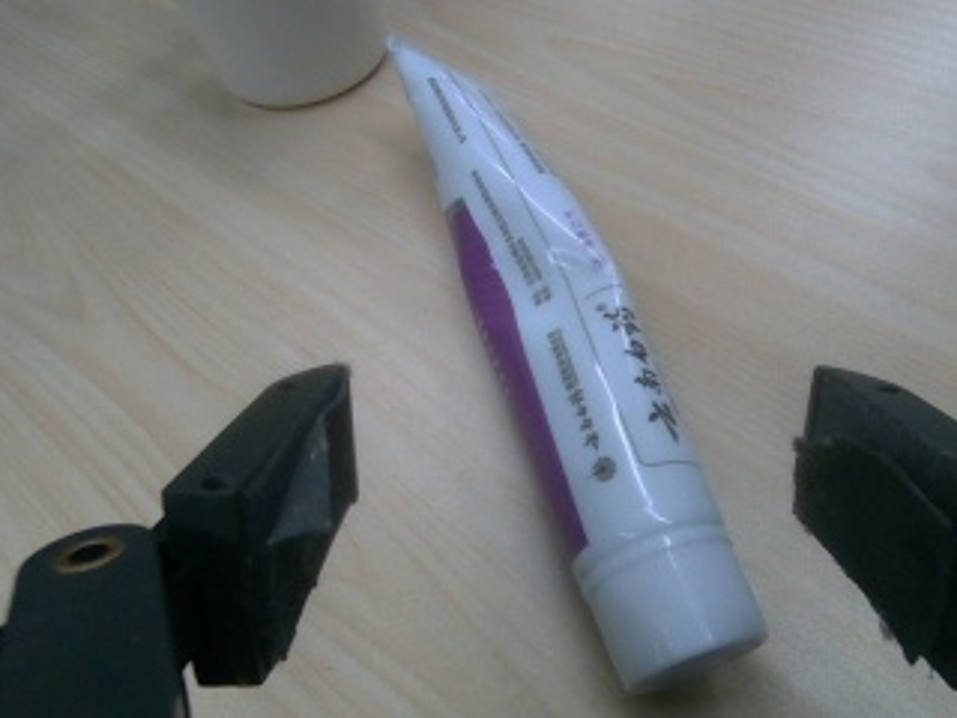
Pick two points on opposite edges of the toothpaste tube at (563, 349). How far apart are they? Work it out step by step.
Real size: about 3.3 cm
Opposite edges: (501, 375), (637, 320)
Apparent size = sqrt((637 - 501)^2 + (375 - 320)^2) = 147 px
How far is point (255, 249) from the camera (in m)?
0.206
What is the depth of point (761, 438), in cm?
15.2
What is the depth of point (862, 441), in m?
0.080
